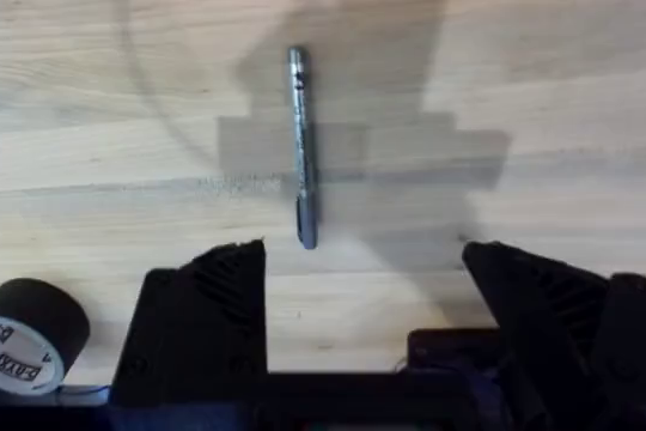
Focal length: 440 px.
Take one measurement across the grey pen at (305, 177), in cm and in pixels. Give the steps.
True span: about 14.1 cm
Opposite edges: (298, 46), (309, 249)
Apparent span = sqrt((309 - 298)^2 + (249 - 46)^2) = 203 px
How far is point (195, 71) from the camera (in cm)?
28.0
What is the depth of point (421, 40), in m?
0.255
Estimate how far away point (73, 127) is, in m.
0.310
